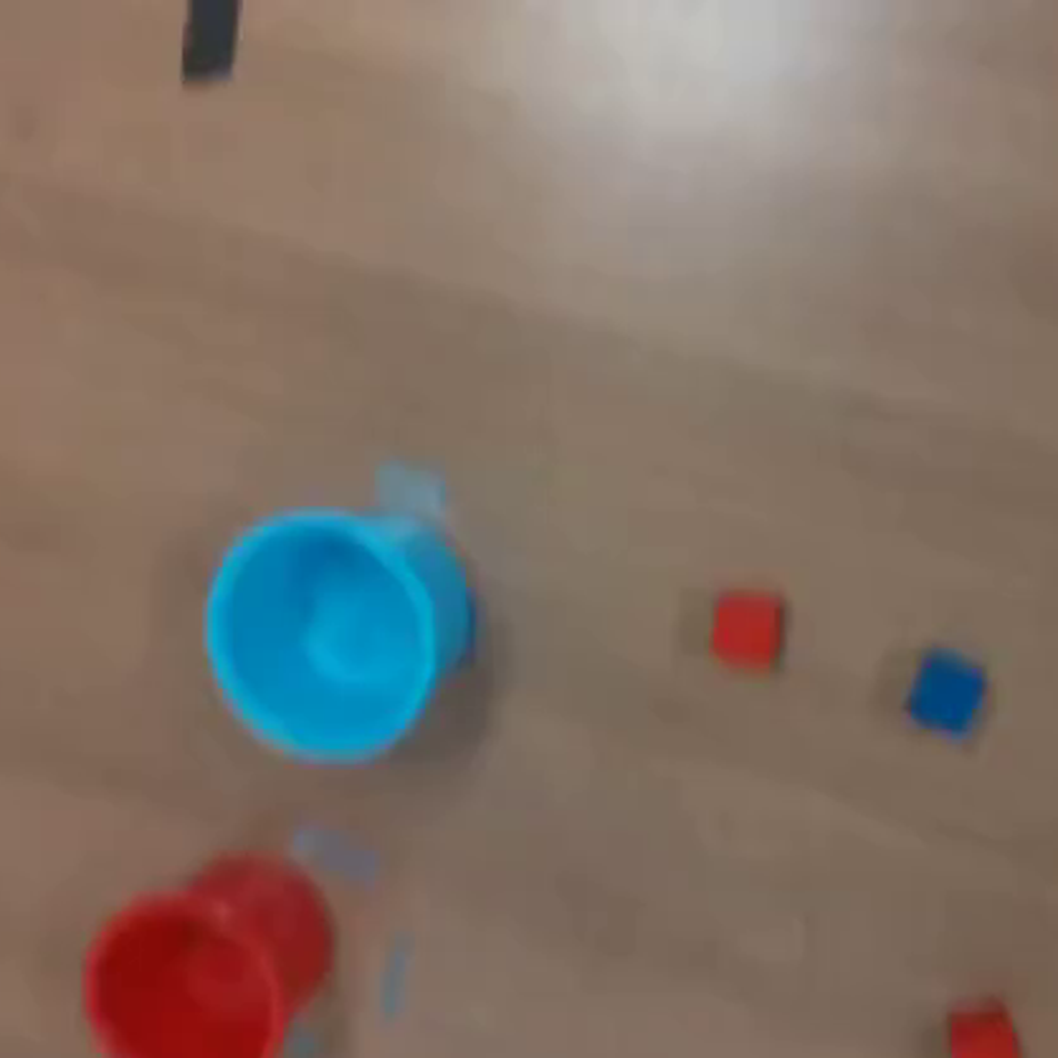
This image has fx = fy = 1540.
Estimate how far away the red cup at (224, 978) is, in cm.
70.5
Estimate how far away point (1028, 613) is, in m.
0.65
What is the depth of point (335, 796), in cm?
72.8
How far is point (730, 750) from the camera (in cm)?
68.6
